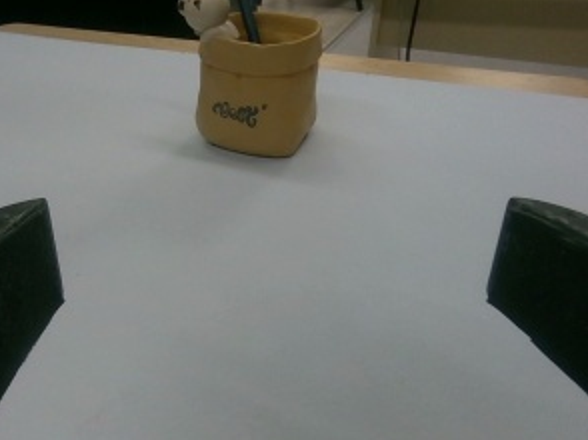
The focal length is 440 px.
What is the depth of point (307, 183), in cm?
27.3
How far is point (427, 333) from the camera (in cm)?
18.1
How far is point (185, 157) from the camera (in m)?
0.305
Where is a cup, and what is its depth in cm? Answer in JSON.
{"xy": [257, 103], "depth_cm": 27.2}
